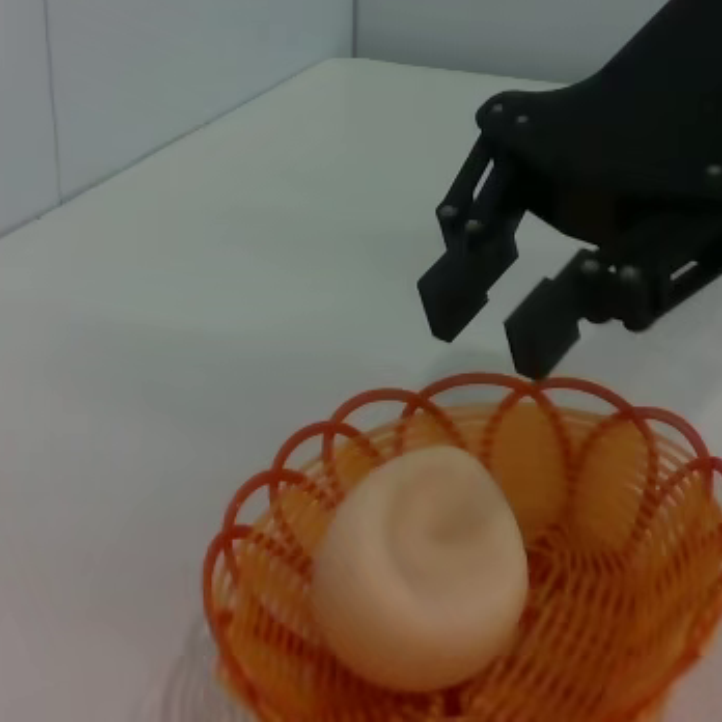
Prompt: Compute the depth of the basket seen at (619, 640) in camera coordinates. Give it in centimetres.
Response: Estimated at 36.0 centimetres.

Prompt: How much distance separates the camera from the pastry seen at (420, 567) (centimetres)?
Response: 33.4 centimetres, roughly.

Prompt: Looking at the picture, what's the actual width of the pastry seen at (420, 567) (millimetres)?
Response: Somewhere near 61 millimetres.

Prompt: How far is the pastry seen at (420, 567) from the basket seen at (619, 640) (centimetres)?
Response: Straight line: 6.9 centimetres.

